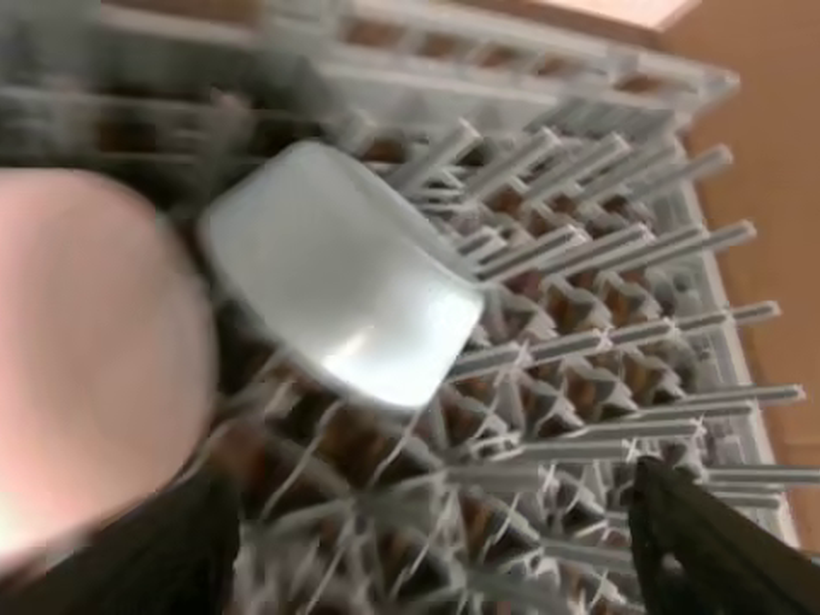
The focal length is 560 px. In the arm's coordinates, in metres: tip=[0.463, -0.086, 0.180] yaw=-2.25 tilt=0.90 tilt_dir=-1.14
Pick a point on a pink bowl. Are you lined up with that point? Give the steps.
Pink bowl: at (21, 376)
Going straight down, the gripper lands at: (226, 504)
Gap right in the picture: about -0.070 m
Gap up in the picture: about 0.027 m
Picture right, in the arm's axes = (cos(yaw), sin(yaw)) = (cos(-2.25), sin(-2.25)) = (-0.628, -0.778)
Picture up, in the arm's axes = (-sin(yaw), cos(yaw)) = (0.778, -0.628)
Move = gap right * picture right + gap up * picture up = -0.070 * (-0.628, -0.778) + 0.027 * (0.778, -0.628) = (0.065, 0.038) m
Goal = tip + move = (0.463, -0.086) + (0.065, 0.038) = (0.528, -0.048) m
Length of the move = sqrt(0.065^2 + 0.038^2) = 0.075 m
Lined up (within 0.02 m)? 0.075 >= 0.02, so no
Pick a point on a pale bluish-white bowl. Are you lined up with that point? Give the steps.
Pale bluish-white bowl: at (344, 272)
Going straight down, the gripper lands at: (226, 504)
Gap right in the picture: about 0.013 m
Gap up in the picture: about 0.076 m
Picture right, in the arm's axes = (cos(yaw), sin(yaw)) = (cos(-2.25), sin(-2.25)) = (-0.628, -0.778)
Picture up, in the arm's axes = (-sin(yaw), cos(yaw)) = (0.778, -0.628)
Move = gap right * picture right + gap up * picture up = 0.013 * (-0.628, -0.778) + 0.076 * (0.778, -0.628) = (0.051, -0.058) m
Goal = tip + move = (0.463, -0.086) + (0.051, -0.058) = (0.514, -0.144) m
Length of the move = sqrt(0.051^2 + (-0.058)^2) = 0.077 m
Lined up (within 0.02 m)? 0.077 >= 0.02, so no
